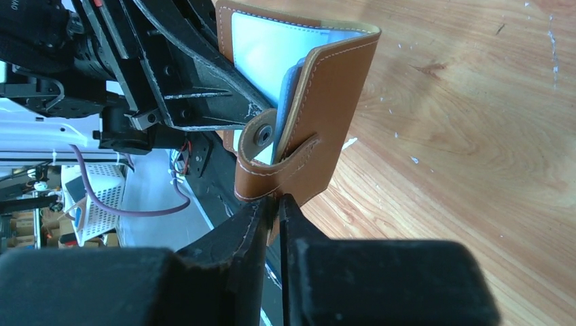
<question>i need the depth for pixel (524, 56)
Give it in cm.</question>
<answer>about 18.1 cm</answer>
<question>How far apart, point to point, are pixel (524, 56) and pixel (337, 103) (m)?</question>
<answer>about 0.138 m</answer>
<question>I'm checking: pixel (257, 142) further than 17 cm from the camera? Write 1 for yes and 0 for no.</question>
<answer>0</answer>
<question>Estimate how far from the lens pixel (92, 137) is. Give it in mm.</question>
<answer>about 414 mm</answer>
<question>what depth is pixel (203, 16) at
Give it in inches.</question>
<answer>about 6.9 in</answer>
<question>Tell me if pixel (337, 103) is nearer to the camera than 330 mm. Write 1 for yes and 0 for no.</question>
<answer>1</answer>
